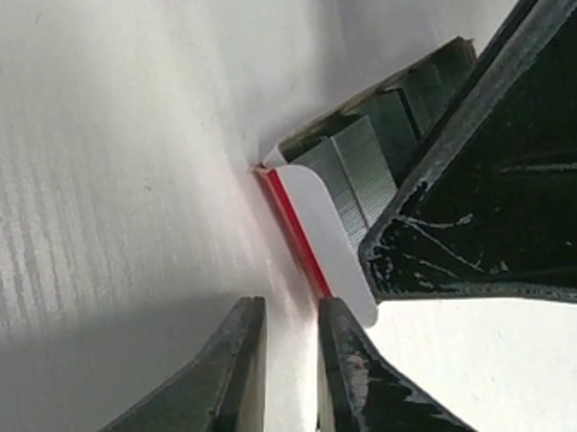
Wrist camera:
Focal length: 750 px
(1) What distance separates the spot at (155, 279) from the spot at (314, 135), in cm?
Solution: 4.6
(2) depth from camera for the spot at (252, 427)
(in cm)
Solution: 11.5
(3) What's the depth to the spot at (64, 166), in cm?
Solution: 13.0
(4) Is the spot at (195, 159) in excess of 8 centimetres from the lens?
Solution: yes
